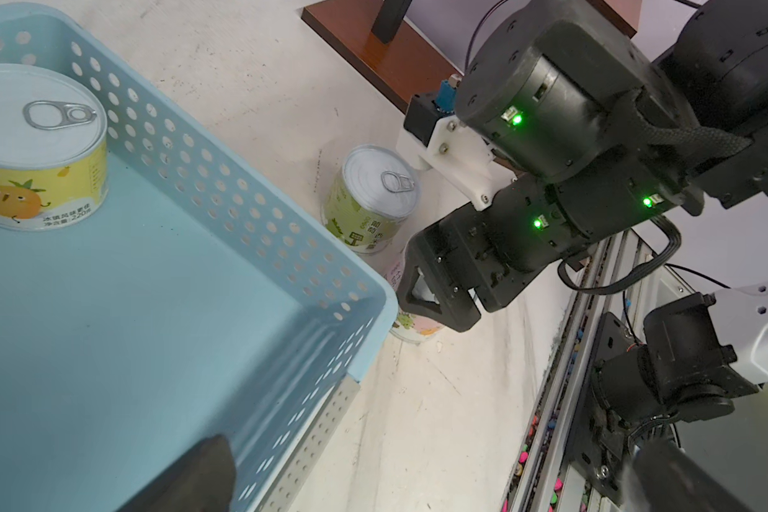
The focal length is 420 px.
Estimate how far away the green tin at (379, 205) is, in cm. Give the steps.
Real span ≈ 6.8 cm
Edges: (337, 173), (403, 223)
Apparent span = √((403 − 337)² + (223 − 173)²) = 83 px
Distance = focal length × real span / apparent span = 420 × 6.8 / 83 = 34.4 cm
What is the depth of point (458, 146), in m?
0.290
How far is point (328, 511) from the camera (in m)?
0.278
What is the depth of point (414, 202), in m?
0.381
